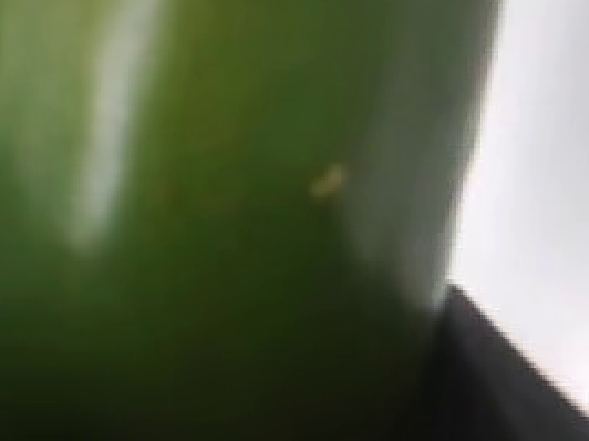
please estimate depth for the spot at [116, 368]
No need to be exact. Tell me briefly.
The spot at [116, 368] is at a depth of 8 cm.

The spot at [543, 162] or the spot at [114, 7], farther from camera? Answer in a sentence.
Measured from the camera, the farther of the spot at [543, 162] and the spot at [114, 7] is the spot at [543, 162].

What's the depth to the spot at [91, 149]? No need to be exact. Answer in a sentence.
In this image, the depth of the spot at [91, 149] is roughly 7 cm.

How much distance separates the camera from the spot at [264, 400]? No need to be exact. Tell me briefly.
The depth of the spot at [264, 400] is 8 cm.

